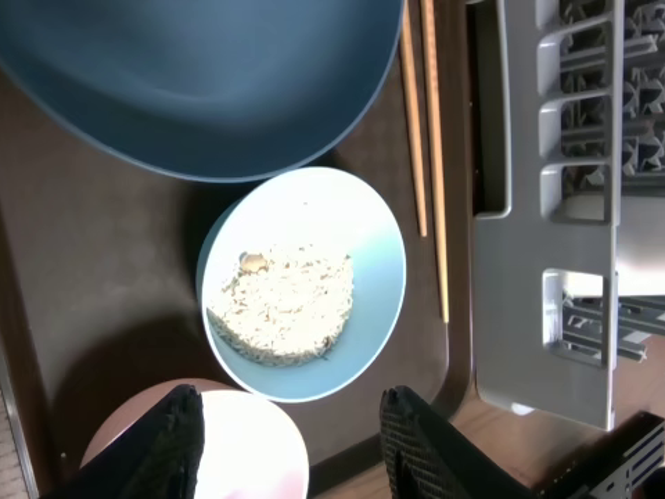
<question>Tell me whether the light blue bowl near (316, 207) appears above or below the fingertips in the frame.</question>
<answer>In the frame, the light blue bowl near (316, 207) is above the fingertips.</answer>
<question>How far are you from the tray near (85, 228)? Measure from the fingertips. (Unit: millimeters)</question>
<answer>Something like 160 mm.</answer>
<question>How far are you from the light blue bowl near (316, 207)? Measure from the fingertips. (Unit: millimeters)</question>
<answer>Something like 171 mm.</answer>
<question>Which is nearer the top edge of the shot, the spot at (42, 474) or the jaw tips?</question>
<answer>The jaw tips are nearer the top of the shot than the spot at (42, 474).</answer>
